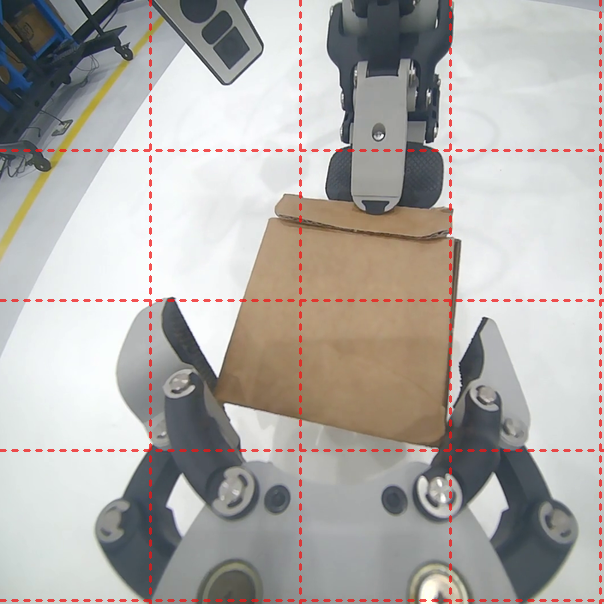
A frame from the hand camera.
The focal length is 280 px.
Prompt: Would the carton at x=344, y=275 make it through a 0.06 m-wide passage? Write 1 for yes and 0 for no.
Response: 0

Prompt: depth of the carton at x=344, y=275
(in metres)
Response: approx. 0.108 m

